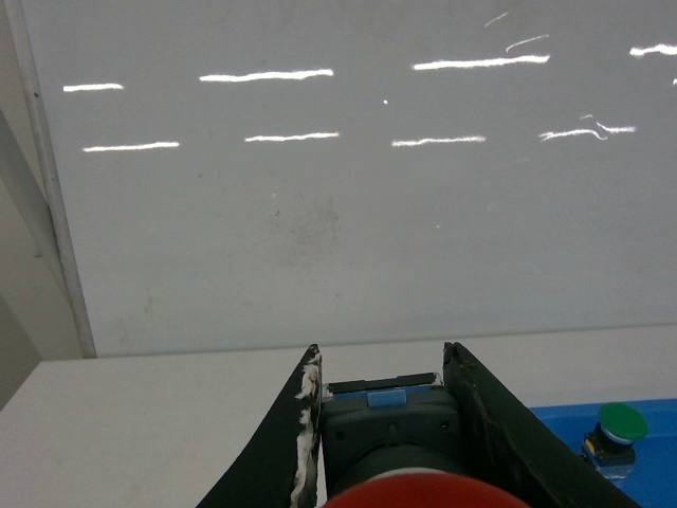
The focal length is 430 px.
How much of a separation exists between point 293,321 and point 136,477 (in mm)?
261

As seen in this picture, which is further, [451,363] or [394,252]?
[394,252]

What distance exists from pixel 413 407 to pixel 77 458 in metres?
0.522

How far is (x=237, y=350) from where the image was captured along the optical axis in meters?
0.593

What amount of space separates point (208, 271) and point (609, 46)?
1.901 ft

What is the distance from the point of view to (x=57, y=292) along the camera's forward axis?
599mm

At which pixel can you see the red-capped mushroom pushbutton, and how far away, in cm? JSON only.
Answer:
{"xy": [417, 491], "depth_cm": 5.6}

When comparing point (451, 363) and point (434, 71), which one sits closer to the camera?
point (451, 363)

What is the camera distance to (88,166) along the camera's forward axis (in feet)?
1.773

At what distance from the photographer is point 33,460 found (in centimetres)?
46.4

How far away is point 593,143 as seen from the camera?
544mm

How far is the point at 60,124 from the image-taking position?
526mm

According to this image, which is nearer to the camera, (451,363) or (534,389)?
(451,363)

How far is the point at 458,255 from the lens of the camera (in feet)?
1.915

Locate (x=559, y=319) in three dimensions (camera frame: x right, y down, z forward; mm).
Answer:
(303, 78, 615)

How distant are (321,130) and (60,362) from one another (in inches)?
18.91

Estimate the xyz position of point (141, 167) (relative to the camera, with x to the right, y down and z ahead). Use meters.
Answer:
(-0.265, -0.124, 0.542)

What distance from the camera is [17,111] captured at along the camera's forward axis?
0.540 m
